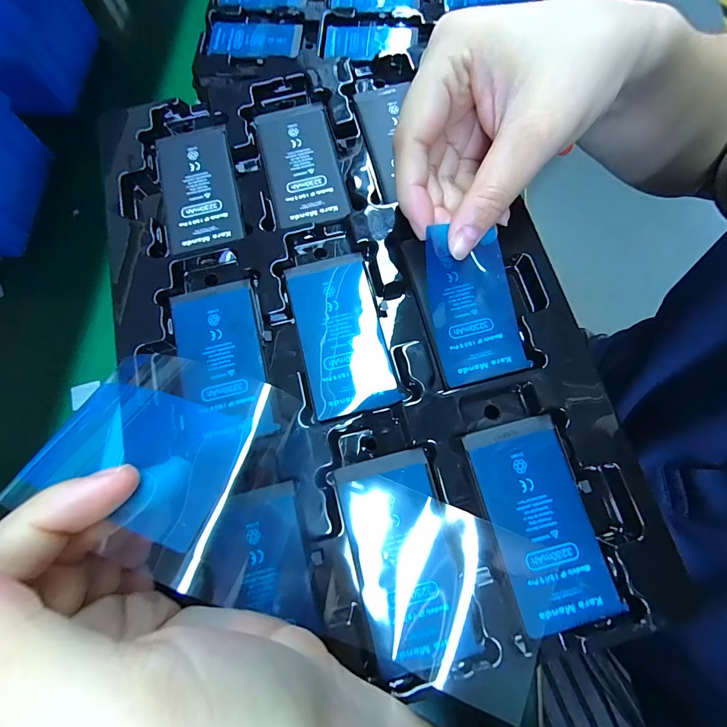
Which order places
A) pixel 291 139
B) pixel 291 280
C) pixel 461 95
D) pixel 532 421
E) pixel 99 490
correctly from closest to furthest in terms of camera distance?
pixel 99 490
pixel 461 95
pixel 532 421
pixel 291 280
pixel 291 139

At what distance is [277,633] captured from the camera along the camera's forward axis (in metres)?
0.124

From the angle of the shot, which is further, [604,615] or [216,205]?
[216,205]

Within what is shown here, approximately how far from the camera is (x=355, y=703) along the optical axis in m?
0.120

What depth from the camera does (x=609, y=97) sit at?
0.154 meters

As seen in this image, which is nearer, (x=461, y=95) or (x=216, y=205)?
(x=461, y=95)

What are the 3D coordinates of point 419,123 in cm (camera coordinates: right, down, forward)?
(2.3, -10.0, 15.4)

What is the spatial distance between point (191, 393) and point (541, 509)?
0.175 metres

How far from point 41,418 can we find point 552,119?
532 mm

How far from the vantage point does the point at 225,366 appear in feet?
0.615

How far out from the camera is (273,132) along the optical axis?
0.735 feet

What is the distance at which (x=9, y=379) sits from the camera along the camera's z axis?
401 millimetres

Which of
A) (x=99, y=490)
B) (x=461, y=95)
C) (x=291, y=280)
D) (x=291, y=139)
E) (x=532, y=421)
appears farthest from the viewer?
(x=291, y=139)

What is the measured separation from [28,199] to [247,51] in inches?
9.81

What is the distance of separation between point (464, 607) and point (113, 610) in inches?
5.18

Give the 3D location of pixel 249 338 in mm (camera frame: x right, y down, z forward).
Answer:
(-59, -13, 191)

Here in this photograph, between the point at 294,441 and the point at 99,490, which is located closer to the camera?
the point at 99,490

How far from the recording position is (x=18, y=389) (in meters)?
0.404

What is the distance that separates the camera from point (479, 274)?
19.2 cm

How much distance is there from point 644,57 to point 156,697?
269 mm

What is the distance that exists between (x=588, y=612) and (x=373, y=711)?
9.7cm

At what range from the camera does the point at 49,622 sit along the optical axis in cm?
7.7

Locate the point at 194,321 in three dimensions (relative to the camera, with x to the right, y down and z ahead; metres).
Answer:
(-0.090, -0.022, 0.195)
